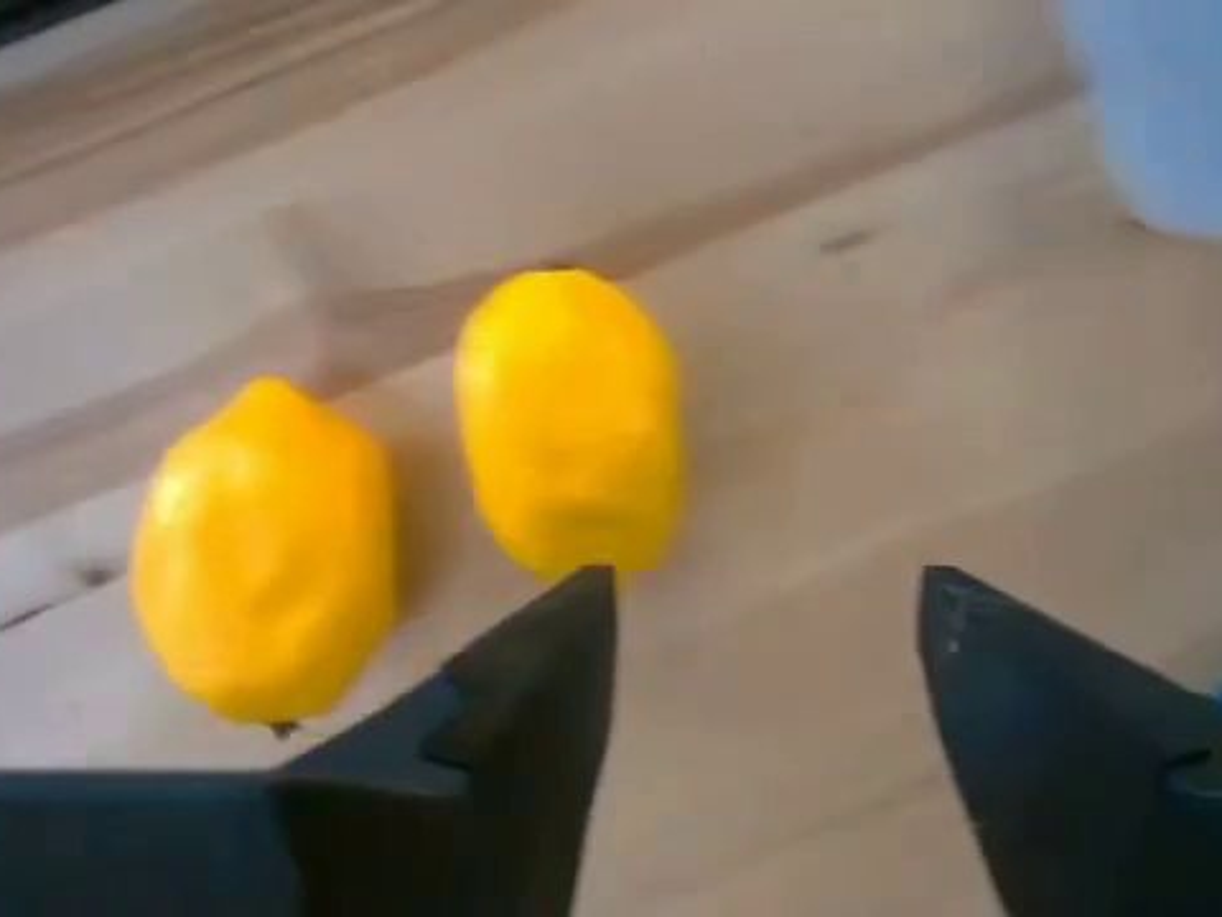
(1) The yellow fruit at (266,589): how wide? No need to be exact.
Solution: approx. 5 centimeters
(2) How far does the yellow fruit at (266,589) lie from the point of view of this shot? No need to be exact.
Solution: approx. 16 centimeters
